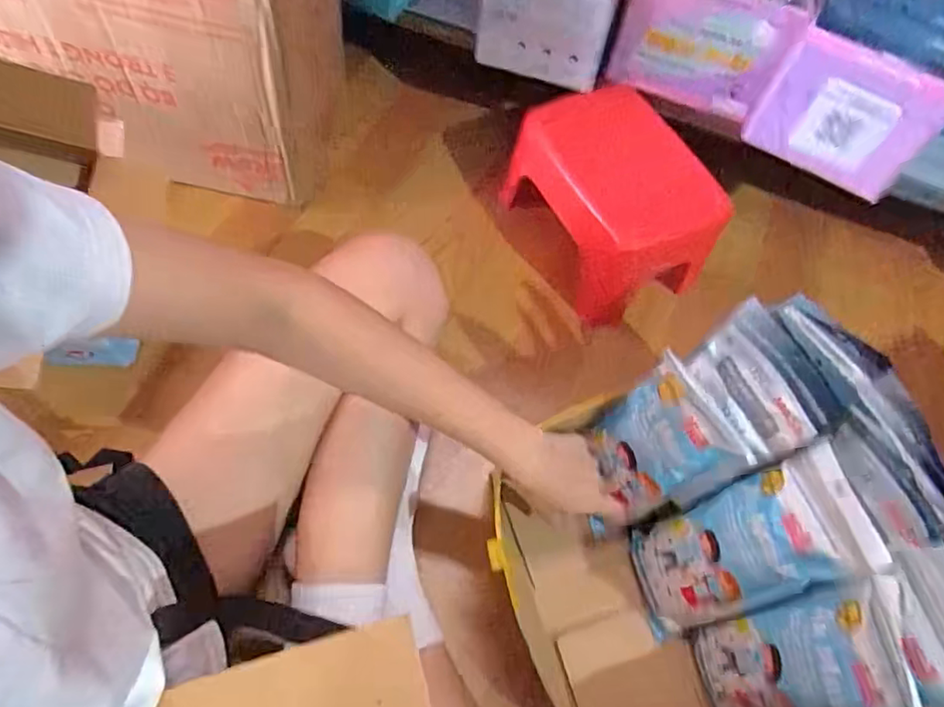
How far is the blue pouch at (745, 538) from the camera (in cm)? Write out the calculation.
Opposite edges: (646, 606), (861, 503)
True size: about 20.4 cm
Size in pixels = sqrt((861 - 646)^2 + (606 - 503)^2) = 238 px
Focal length: about 600 px
Distance from the camera = focal length * true size / size in pixels = 600 * 20.4 / 238 = 51.4 cm
